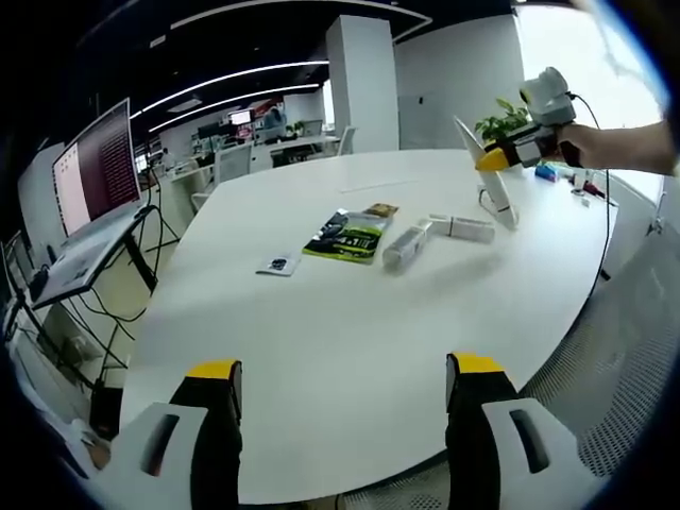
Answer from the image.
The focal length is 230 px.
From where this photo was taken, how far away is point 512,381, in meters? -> 0.145 m
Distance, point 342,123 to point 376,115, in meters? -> 0.505 m
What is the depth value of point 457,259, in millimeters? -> 312 mm
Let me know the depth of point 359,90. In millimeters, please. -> 2424 mm
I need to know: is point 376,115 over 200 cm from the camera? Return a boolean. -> True
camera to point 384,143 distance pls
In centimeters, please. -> 293.7 cm
